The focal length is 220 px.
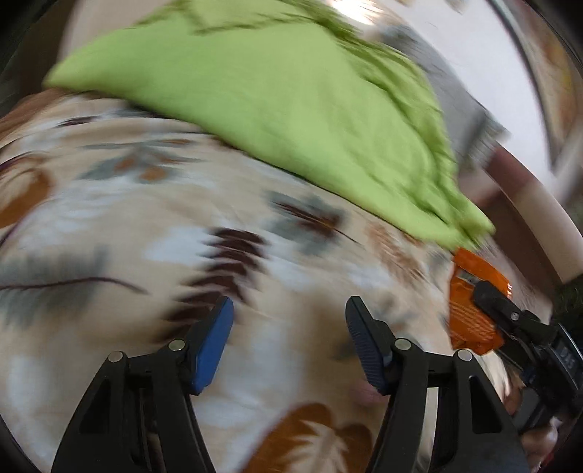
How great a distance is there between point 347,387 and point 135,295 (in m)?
0.19

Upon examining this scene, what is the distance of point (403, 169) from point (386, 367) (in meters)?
0.58

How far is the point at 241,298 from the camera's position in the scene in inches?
7.08

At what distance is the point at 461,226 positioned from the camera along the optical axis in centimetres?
56.3

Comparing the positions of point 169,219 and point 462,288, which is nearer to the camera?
point 462,288

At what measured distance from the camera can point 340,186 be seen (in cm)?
39.6

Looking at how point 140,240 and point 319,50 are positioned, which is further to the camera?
point 319,50

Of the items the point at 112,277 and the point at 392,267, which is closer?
the point at 112,277

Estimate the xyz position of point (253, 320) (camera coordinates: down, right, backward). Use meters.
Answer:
(0.063, -0.030, -0.173)

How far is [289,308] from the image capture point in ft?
0.66

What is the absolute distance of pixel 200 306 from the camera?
0.15 metres

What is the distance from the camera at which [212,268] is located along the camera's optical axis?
0.593 feet

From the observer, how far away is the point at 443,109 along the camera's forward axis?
560mm

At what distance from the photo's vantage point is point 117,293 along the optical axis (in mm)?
115

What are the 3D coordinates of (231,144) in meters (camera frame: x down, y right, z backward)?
(-0.159, -0.095, -0.331)

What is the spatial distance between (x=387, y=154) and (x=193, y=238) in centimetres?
49.5

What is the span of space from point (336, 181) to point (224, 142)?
208 mm

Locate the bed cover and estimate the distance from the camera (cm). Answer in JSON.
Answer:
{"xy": [146, 218], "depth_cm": 15.9}
